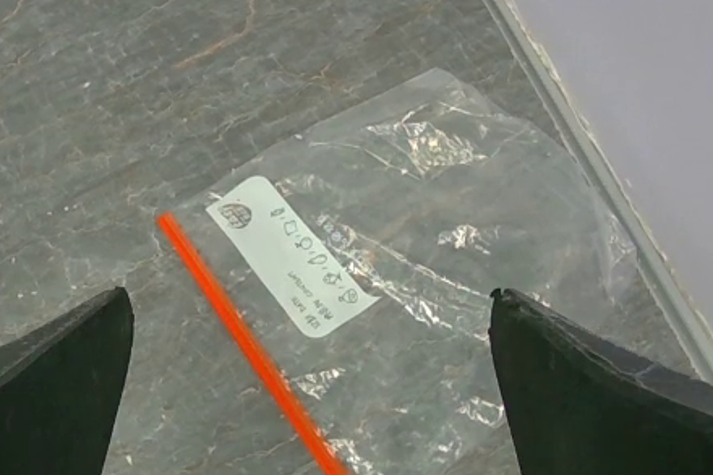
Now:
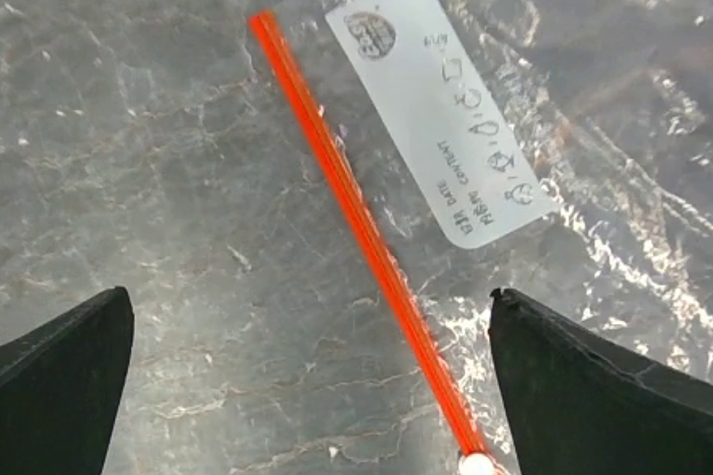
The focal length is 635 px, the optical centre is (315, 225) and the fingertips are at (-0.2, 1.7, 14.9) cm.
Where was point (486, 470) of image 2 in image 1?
out of view
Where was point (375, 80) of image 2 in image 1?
[241, 241]
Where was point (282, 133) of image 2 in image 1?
[181, 285]
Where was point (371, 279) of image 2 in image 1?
[253, 373]
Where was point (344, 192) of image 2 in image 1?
[228, 315]
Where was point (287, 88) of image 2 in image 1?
[184, 256]
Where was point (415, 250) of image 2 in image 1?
[282, 347]
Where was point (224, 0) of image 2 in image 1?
[140, 211]
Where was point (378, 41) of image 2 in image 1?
[241, 218]
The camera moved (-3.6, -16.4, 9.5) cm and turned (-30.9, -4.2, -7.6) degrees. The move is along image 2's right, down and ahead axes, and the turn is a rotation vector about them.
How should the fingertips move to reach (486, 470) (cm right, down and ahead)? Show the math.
Match in image 1: out of view, so can't triangulate
Depth ≈ 30.6 cm
Right of the camera = (x - centre x) * depth / focal length = (486 - 315) * 30.6 / 635 = 8.2 cm
Down from the camera = (y - centre y) * depth / focal length = (470 - 225) * 30.6 / 635 = 11.8 cm
Offset = (right, down, depth) - fingertips = (8.2, 11.8, 30.6) - (-0.2, 1.7, 14.9) = (8.4, 10.1, 15.7) cm
Between the fingers? no
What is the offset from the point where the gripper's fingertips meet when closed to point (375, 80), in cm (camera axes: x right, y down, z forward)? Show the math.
Match in image 1: (241, 241)
Lens distortion: small
Without the rotation = (241, 241) rotated by (30.9, 4.2, 7.6) degrees = (305, -140)
Disparity in y = -140 - 80 = -220 px
Pixels from centre = -140 - 225 = -365 px
Depth = (focal length * move down - pixels from centre * move ahead) / disparity = (635 * (-16.4) - (-365) * 9.5) / (-220) = (-10414 - (-3467.5)) / (-220) = -6946.5 / (-220) = 31.6 cm
Right of the camera = (x - centre x) * depth / focal length = (375 - 315) * 31.6 / 635 = 3.0 cm
Down from the camera = (y - centre y) * depth / focal length = (80 - 225) * 31.6 / 635 = -7.2 cm
Offset = (right, down, depth) - fingertips = (3.0, -7.2, 31.6) - (-0.2, 1.7, 14.9) = (3.2, -8.9, 16.7) cm
Between the fingers? no
